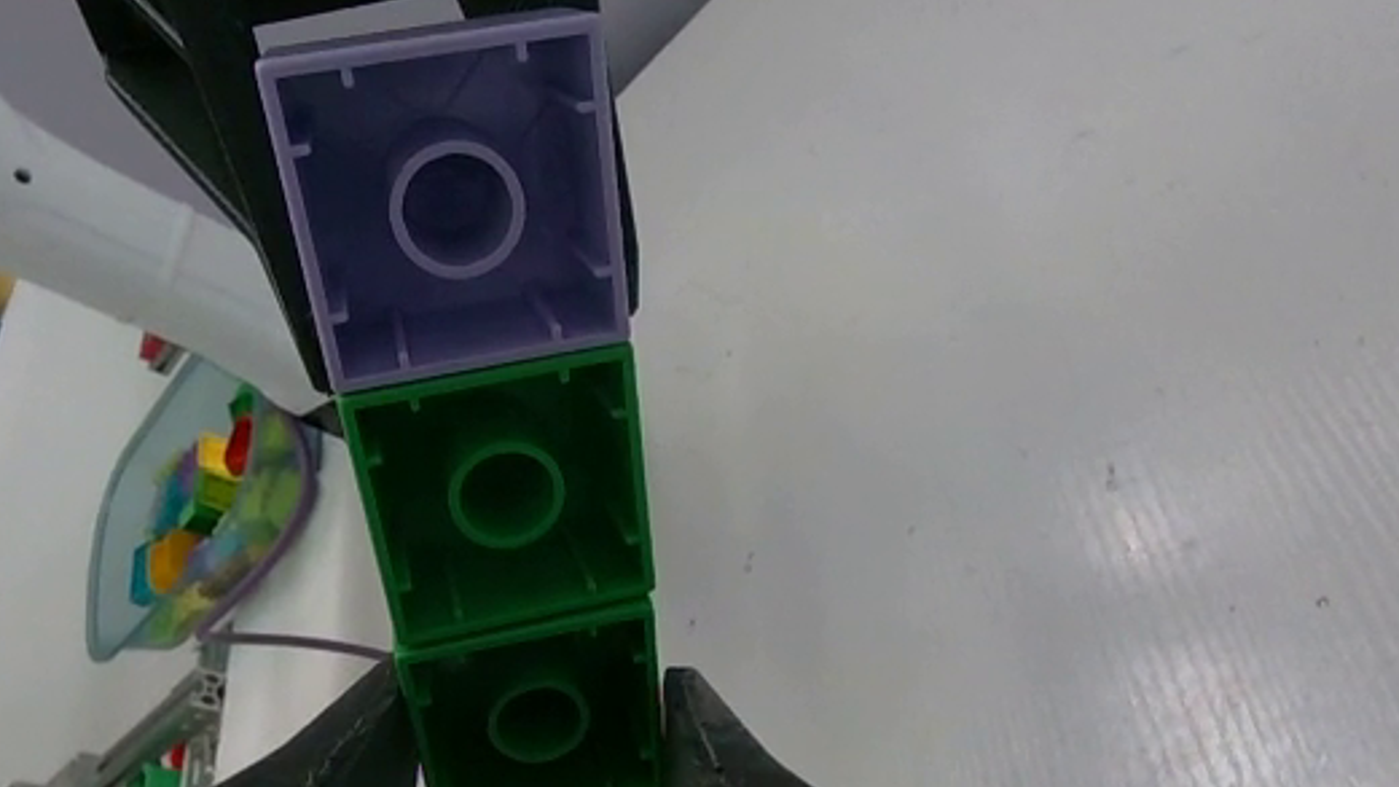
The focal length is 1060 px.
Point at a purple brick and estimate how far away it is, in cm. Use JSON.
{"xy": [447, 173], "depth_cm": 10.2}
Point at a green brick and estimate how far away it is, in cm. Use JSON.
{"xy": [500, 474], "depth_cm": 12.1}
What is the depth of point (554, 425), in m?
0.116
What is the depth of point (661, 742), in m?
0.138
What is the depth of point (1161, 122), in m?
0.369
